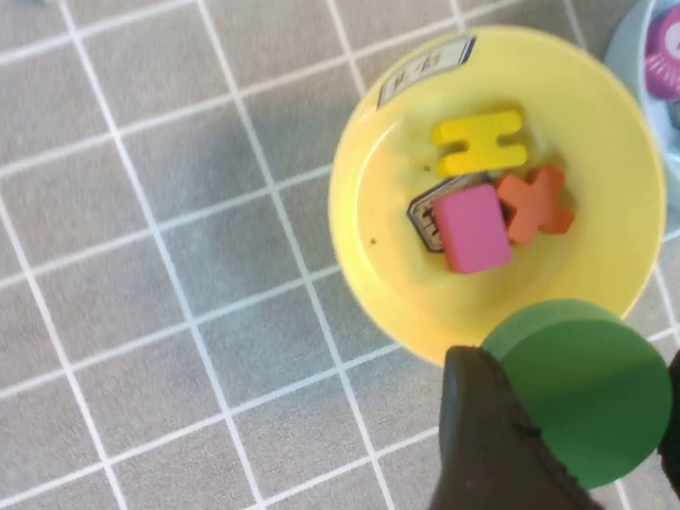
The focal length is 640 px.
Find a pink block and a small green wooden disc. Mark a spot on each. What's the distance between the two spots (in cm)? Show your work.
Pink block: at (469, 215), depth ~ 25.2 cm
Small green wooden disc: at (591, 381), depth ~ 11.0 cm
Gap across the image ~ 3.9 cm
Depth gap = 25.2 - 11.0 = 14.2 cm
Straight-line distance = sqrt(gap across the image**2 + depth gap**2) = sqrt(3.9**2 + 14.2**2) = 14.7 cm
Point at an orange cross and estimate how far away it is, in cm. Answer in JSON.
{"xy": [534, 206], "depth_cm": 25.6}
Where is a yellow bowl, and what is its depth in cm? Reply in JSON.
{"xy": [584, 124], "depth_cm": 24.3}
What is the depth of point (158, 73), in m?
0.25
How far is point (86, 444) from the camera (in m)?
0.25
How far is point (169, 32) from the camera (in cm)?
25.4
